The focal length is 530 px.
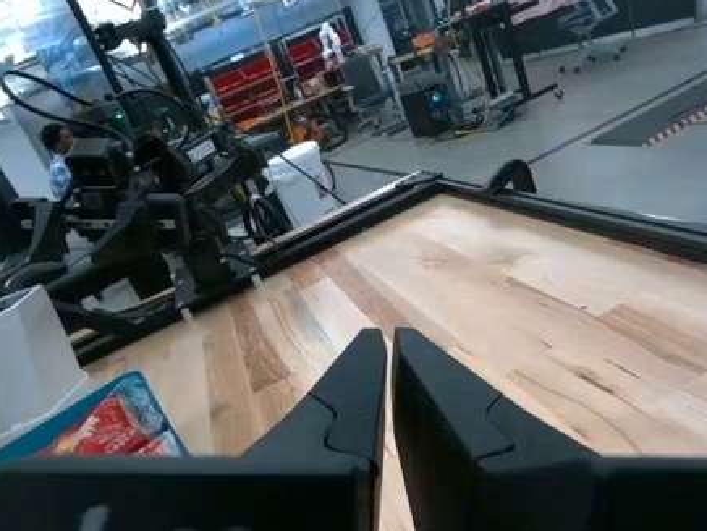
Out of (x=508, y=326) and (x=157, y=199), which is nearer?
(x=508, y=326)

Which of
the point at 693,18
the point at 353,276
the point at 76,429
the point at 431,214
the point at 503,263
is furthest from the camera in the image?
the point at 693,18

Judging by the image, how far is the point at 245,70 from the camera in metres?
4.613

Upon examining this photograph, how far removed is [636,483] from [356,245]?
26.75 inches

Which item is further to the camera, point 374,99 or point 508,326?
point 374,99

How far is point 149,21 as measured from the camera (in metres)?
1.381

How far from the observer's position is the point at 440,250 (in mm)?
588

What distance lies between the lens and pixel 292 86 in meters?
4.795

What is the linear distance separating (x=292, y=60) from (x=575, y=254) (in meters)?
4.738

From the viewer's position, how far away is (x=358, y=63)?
4.890 meters

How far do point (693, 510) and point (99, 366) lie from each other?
29.01 inches

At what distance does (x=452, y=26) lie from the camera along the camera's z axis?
174.45 inches

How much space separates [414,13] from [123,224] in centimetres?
496.4

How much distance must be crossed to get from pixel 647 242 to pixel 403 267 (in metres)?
0.236

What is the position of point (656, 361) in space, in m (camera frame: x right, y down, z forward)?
(0.184, 0.059, 0.321)

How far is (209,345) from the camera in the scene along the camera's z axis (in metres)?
0.570

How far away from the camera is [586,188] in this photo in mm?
2712

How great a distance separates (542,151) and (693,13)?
7.627 ft

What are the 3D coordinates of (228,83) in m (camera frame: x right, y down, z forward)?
(-1.111, -1.621, 4.597)

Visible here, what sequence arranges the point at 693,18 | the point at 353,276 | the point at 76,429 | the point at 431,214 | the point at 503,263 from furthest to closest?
the point at 693,18
the point at 431,214
the point at 353,276
the point at 503,263
the point at 76,429

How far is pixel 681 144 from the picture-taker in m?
2.810

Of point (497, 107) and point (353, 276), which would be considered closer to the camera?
point (353, 276)

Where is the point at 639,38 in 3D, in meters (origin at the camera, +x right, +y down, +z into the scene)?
(2.673, -2.126, 4.901)
